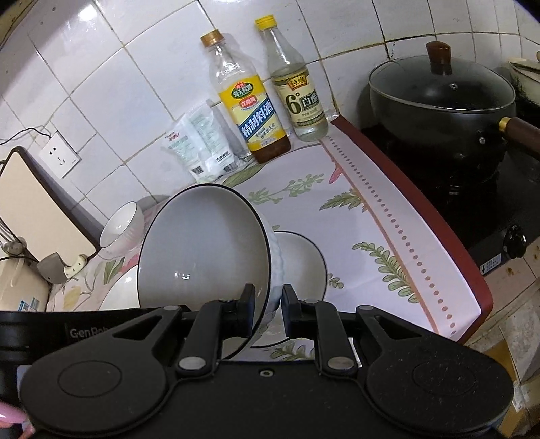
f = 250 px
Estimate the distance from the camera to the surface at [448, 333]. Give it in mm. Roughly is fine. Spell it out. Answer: One hundred seventy-six millimetres
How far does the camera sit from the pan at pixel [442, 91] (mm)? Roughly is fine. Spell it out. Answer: Two hundred twenty-five millimetres
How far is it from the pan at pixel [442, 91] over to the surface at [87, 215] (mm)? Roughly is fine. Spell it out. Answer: Seven hundred seventy-six millimetres
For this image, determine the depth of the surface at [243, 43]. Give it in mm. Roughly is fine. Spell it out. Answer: Three hundred forty-seven millimetres
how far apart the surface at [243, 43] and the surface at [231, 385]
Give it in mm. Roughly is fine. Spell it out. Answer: Four hundred seventy-five millimetres
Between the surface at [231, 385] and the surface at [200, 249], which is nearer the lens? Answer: The surface at [231, 385]
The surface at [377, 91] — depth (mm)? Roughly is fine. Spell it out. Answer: Two hundred eighty-nine millimetres
